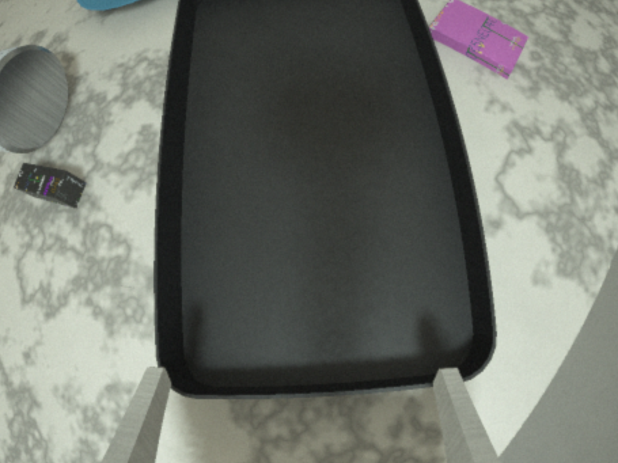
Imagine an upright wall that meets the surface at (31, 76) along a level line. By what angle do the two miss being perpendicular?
90 deg

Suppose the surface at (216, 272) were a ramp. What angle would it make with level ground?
0 deg

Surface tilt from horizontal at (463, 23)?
0 deg

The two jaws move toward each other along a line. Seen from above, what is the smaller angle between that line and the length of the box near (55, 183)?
16 deg

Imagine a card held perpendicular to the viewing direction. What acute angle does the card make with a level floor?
16 deg

